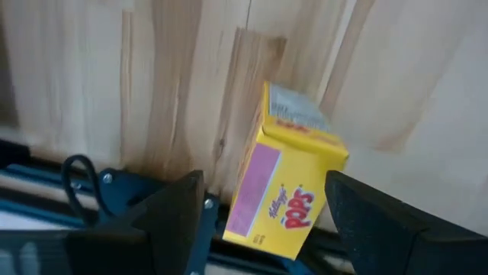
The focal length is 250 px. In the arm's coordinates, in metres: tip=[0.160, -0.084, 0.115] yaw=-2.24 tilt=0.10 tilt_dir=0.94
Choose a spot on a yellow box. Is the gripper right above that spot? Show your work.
Yellow box: at (293, 151)
Where the gripper would land: (269, 171)
Error right in the image ≈ 0.011 m
Error up in the image ≈ 0.011 m
Image right, in the arm's axes = (cos(yaw), sin(yaw)) = (cos(-2.24), sin(-2.24)) = (-0.620, -0.784)
Image up, in the arm's axes = (-sin(yaw), cos(yaw)) = (0.784, -0.620)
Move = error right · image right + error up · image up = 0.011 · (-0.620, -0.784) + 0.011 · (0.784, -0.620) = (0.002, -0.015) m
Target = tip + move = (0.160, -0.084) + (0.002, -0.015) = (0.162, -0.099) m
Distance to move = √(0.002² + (-0.015)²) = 0.015 m
Lined up (within 0.02 m)? 0.015 < 0.02, so yes
